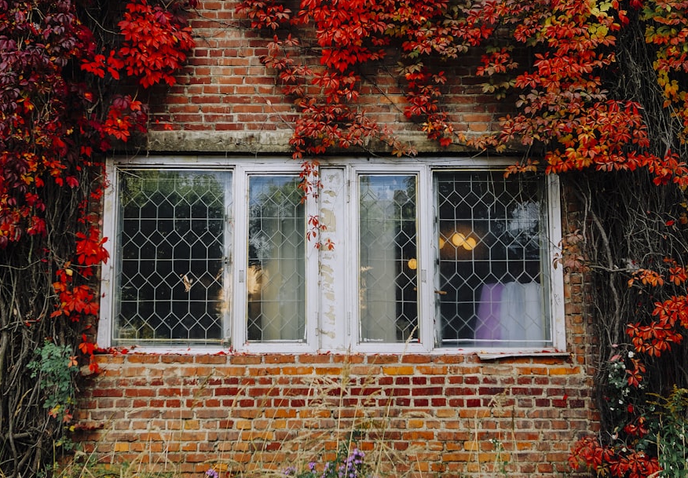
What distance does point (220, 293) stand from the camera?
13.9 feet

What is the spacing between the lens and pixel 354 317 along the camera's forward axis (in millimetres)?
4237

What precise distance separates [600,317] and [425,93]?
86.4 inches

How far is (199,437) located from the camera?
4035mm

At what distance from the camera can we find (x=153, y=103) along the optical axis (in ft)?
14.0

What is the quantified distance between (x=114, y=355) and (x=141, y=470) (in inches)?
34.4

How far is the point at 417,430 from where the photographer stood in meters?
4.08

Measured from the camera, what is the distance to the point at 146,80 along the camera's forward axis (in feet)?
13.5

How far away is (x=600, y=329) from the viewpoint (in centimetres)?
416

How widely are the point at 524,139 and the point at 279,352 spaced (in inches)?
96.9

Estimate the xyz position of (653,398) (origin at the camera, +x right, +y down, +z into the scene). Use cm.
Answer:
(228, 118, 404)

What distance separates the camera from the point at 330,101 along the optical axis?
4.23 m

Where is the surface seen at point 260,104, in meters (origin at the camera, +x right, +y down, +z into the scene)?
(-0.68, -1.09, 4.32)

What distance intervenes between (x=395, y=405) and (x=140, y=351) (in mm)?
2004

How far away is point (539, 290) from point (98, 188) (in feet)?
11.8

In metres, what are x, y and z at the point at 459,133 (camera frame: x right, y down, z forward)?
(0.92, -0.85, 4.30)

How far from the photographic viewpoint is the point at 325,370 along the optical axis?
413 cm

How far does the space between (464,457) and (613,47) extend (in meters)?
3.34
